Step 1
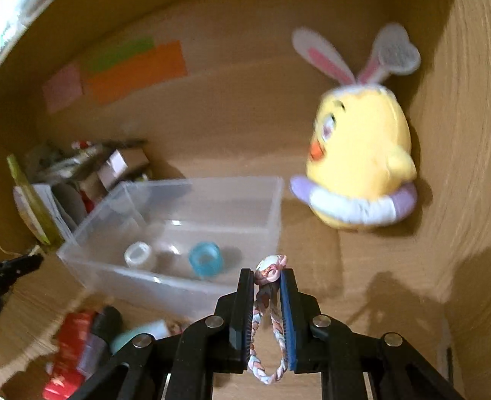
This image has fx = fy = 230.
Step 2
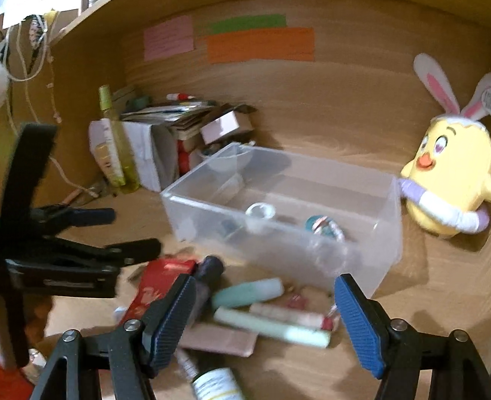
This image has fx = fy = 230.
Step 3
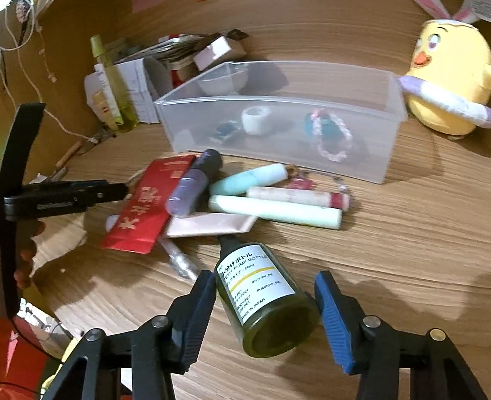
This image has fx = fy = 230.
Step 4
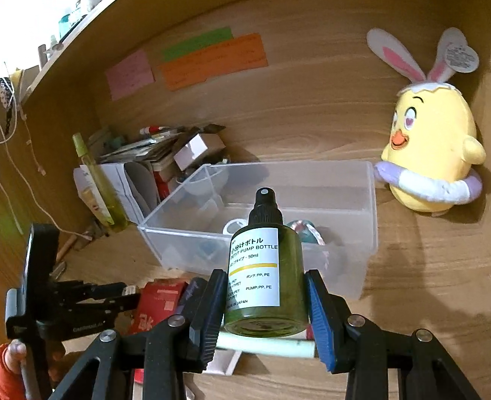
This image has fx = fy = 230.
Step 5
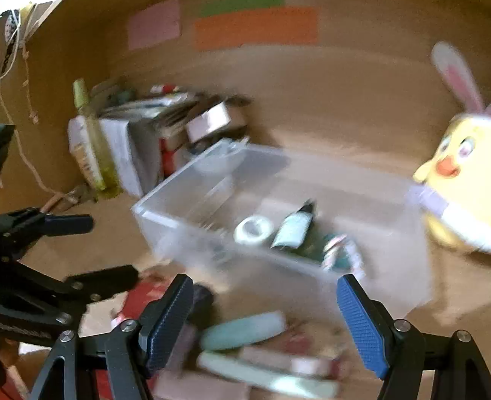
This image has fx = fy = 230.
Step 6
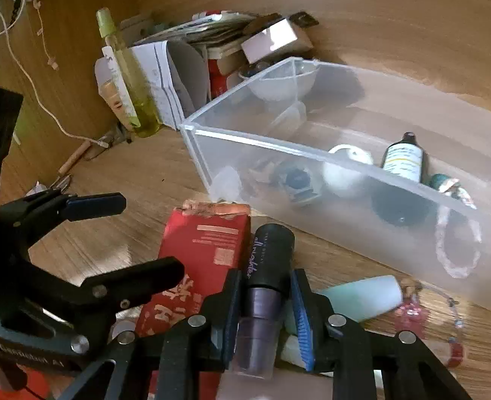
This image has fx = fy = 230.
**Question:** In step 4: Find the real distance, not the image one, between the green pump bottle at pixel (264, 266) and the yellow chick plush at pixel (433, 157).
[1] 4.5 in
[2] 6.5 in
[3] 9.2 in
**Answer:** 3

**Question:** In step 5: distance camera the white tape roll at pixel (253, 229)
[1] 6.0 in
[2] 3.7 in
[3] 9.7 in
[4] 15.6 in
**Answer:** 3

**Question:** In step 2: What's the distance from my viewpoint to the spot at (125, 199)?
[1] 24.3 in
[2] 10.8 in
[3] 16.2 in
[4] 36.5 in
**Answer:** 3

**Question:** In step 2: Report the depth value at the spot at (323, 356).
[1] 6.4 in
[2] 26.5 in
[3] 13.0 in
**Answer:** 1

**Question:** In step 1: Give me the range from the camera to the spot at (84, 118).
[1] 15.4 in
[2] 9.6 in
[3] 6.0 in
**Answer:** 1

